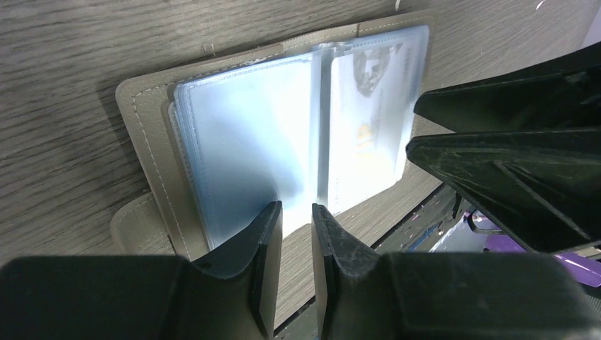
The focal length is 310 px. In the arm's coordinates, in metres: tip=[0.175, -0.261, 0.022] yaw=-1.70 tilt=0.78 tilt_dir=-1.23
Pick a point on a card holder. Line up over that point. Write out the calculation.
Card holder: pixel (144, 92)
Going straight down, the gripper lands at: (288, 204)
Error right in the picture ≈ -0.051 m
Error up in the picture ≈ 0.066 m
Picture right, in the arm's axes = (cos(yaw), sin(yaw)) = (cos(-1.70), sin(-1.70)) = (-0.129, -0.992)
Picture up, in the arm's axes = (-sin(yaw), cos(yaw)) = (0.992, -0.129)
Move = error right · picture right + error up · picture up = -0.051 · (-0.129, -0.992) + 0.066 · (0.992, -0.129) = (0.072, 0.042) m
New position = tip + move = (0.175, -0.261) + (0.072, 0.042) = (0.247, -0.219) m
Length of the move = √(0.072² + 0.042²) = 0.083 m
Lined up already (within 0.02 m)? 0.083 ≥ 0.02, so no
